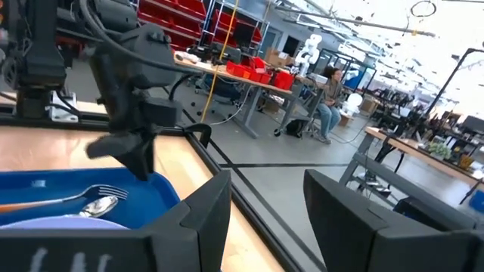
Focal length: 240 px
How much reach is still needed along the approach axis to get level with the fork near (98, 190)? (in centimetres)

26.3cm.

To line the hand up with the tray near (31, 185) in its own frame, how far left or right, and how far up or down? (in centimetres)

34.8cm to the left; 15.0cm down.

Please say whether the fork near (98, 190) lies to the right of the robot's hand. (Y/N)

N.

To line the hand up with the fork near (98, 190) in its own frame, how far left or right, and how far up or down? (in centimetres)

26.1cm to the left; 17.6cm down.

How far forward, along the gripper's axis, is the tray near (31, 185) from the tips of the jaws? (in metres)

0.235m.

